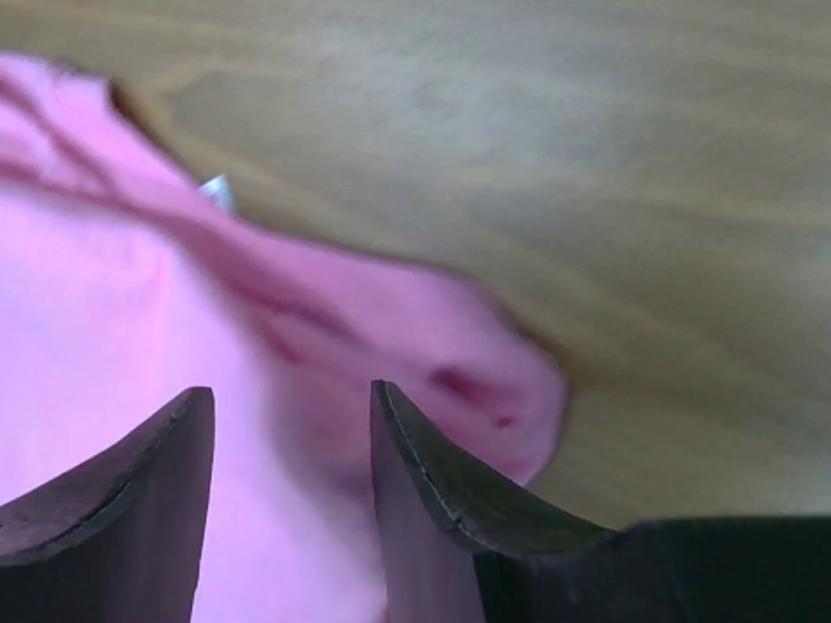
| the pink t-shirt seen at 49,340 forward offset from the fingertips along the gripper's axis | 7 cm. |
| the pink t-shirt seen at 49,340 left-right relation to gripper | Left. |
